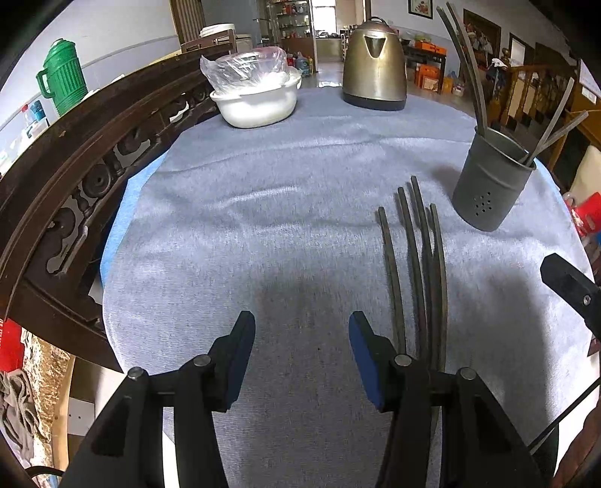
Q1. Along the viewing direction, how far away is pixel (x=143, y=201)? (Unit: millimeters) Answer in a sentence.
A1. Along the camera's viewing axis, pixel (x=143, y=201) is 277 mm out.

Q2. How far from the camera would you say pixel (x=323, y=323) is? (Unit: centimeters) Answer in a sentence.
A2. The camera is separated from pixel (x=323, y=323) by 17.1 cm.

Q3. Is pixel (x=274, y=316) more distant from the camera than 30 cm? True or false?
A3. False.

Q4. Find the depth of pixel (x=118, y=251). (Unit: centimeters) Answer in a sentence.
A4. In this image, the depth of pixel (x=118, y=251) is roughly 23.2 cm.

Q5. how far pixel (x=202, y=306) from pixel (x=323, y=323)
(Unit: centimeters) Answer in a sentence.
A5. Pixel (x=202, y=306) and pixel (x=323, y=323) are 10.5 cm apart.

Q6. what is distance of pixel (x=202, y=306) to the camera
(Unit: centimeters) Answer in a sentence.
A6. In this image, the depth of pixel (x=202, y=306) is roughly 18.6 cm.

